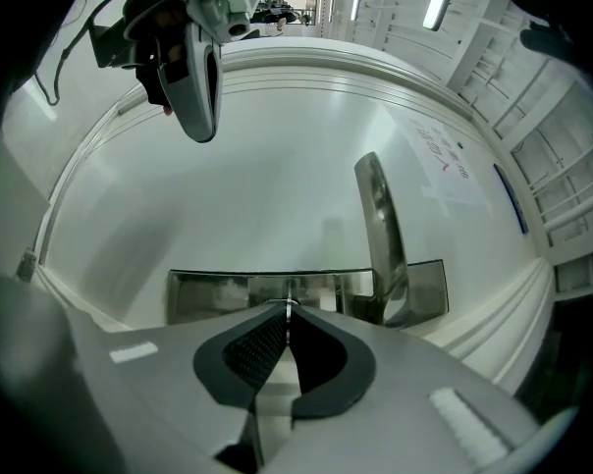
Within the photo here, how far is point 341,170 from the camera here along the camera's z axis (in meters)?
0.189

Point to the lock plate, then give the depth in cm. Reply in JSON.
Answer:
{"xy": [210, 291], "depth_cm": 13.3}

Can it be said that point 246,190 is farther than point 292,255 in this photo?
Yes

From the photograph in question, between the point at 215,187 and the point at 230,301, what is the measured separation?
0.467 ft

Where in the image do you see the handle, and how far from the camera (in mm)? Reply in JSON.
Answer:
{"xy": [378, 231], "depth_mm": 95}

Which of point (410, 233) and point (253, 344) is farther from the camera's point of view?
point (410, 233)

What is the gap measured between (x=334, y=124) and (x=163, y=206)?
0.312 metres

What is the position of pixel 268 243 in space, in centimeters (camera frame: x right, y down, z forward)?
(-3.0, 0.7, 15.6)

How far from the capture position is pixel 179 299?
0.129 m

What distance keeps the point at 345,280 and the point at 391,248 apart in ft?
0.215

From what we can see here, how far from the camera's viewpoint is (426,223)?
169 mm

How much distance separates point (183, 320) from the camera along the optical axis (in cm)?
12.2

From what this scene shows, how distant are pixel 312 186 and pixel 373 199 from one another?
93mm

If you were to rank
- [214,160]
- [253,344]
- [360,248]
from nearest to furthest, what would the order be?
[253,344], [360,248], [214,160]

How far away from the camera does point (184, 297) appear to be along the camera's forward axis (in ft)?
0.427

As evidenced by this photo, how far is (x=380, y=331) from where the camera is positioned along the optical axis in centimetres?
7.2

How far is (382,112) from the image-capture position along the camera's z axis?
25.3 cm

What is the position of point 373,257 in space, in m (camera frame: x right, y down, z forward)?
(0.054, 0.015, 0.096)

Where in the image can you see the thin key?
[289,307]

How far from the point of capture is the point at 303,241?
0.517 ft
